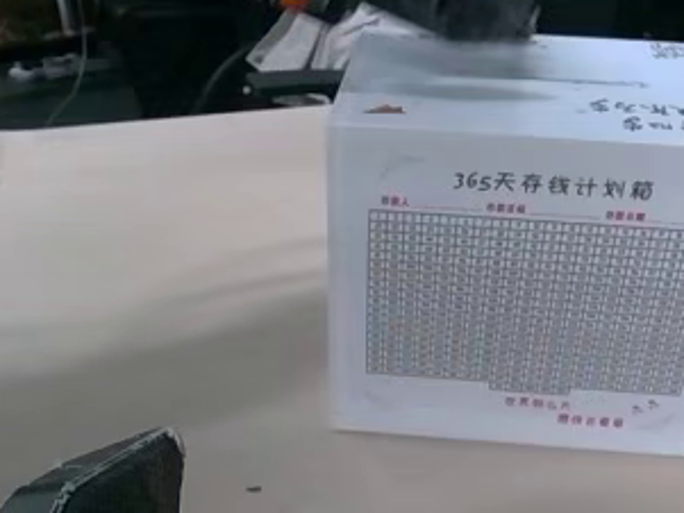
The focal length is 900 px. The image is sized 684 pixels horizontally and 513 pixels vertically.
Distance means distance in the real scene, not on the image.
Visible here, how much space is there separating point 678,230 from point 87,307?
0.282 metres

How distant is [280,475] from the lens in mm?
367

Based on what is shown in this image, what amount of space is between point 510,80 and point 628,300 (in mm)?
101

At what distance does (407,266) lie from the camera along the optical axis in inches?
14.02

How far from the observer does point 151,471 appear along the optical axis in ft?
0.308

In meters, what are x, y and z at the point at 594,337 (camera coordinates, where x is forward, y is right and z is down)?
(0.350, 0.100, 0.032)

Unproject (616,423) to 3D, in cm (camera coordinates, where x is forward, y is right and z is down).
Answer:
(36.3, 11.4, 6.9)

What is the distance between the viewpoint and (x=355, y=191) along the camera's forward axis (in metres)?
0.347

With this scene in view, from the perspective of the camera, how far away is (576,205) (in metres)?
0.331

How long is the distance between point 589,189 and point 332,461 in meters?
0.154

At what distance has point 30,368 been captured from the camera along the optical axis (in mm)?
409

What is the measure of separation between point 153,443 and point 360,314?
10.81 inches

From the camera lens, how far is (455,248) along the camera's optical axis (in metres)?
0.349

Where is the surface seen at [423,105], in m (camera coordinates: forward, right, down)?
(0.345, 0.031, -0.056)

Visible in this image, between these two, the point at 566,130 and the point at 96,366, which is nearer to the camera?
the point at 566,130

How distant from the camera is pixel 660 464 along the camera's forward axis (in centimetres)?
39.7

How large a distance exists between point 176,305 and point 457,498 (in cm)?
18.0

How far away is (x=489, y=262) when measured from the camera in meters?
0.348

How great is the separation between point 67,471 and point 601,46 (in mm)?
373
